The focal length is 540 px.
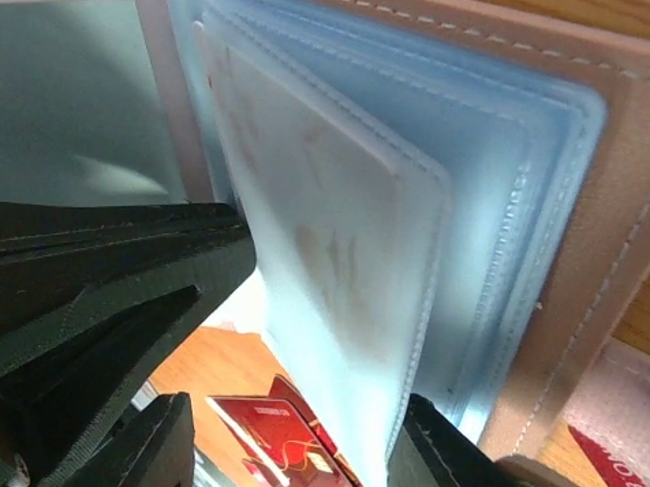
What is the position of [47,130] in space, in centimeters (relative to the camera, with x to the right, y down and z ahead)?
(-5.9, -2.4, 10.8)

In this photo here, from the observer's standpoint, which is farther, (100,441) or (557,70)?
(100,441)

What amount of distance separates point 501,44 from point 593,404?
57 millimetres

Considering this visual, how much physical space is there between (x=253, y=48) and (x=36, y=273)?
0.165 feet

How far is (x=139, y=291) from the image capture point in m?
0.097

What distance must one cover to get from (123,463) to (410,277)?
1.70 inches

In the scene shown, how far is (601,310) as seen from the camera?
0.075 metres

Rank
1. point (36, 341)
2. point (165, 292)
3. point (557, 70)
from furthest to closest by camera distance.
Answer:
point (165, 292) > point (36, 341) > point (557, 70)

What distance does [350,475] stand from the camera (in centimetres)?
17.9

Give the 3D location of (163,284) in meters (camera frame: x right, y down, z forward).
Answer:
(-0.031, 0.008, 0.101)

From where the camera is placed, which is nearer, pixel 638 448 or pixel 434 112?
pixel 434 112

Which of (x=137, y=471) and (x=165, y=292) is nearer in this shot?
(x=137, y=471)

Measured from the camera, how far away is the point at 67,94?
100 millimetres

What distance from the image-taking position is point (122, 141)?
108mm

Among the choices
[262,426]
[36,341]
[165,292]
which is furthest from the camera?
[262,426]

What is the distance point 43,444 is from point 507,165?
0.344 ft

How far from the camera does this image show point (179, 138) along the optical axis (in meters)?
0.105

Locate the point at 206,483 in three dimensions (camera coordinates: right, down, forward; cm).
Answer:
(-8.2, 16.6, 36.9)

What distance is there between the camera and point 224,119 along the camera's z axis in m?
0.090

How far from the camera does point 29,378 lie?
11.3 centimetres

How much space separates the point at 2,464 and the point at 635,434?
0.341 feet

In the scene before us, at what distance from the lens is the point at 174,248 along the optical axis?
3.99 inches

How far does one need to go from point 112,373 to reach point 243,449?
0.522 feet
